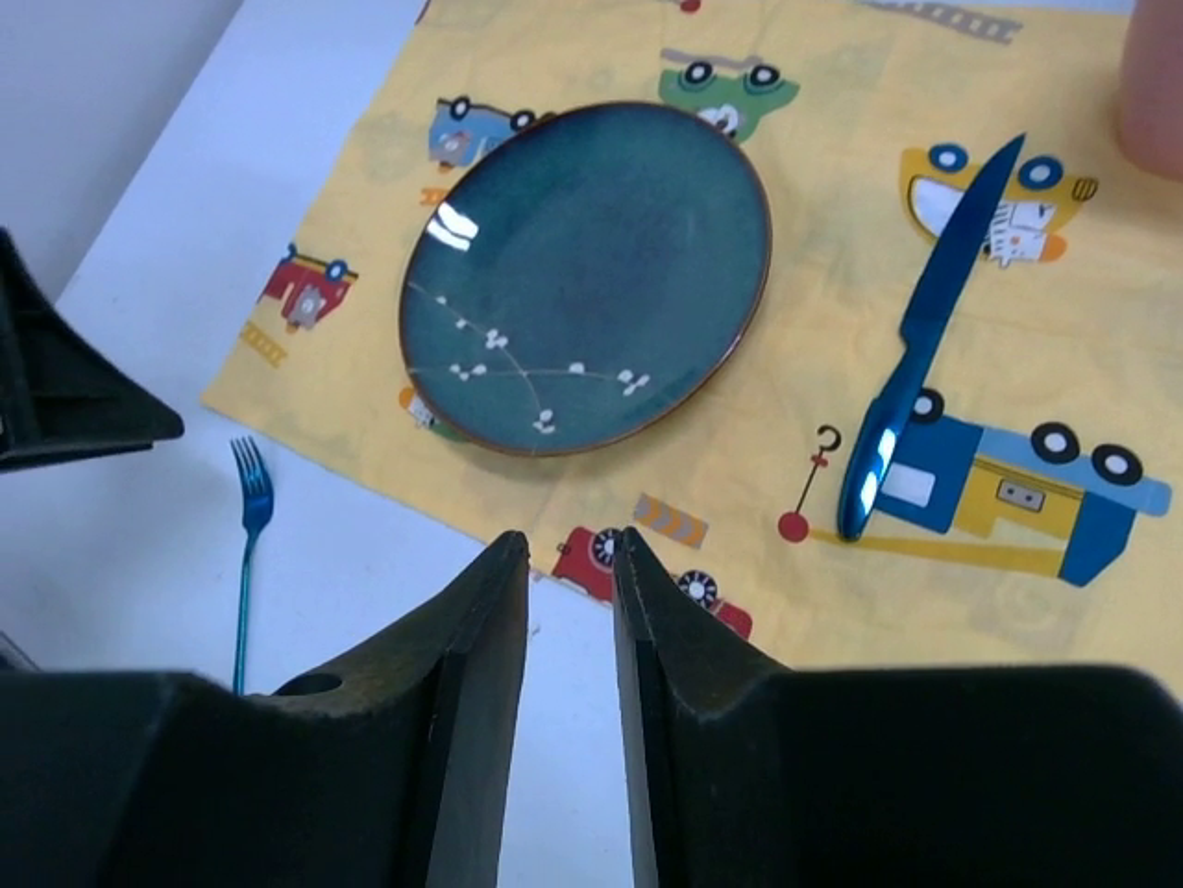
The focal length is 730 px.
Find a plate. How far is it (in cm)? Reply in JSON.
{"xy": [588, 269], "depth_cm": 40.9}
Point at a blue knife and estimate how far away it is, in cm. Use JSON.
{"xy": [958, 245], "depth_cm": 33.9}
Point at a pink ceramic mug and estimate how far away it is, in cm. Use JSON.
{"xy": [1152, 63], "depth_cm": 27.9}
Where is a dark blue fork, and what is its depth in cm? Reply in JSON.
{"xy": [252, 472], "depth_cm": 46.1}
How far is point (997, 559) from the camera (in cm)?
29.4
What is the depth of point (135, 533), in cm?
48.8
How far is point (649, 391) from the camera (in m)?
0.358
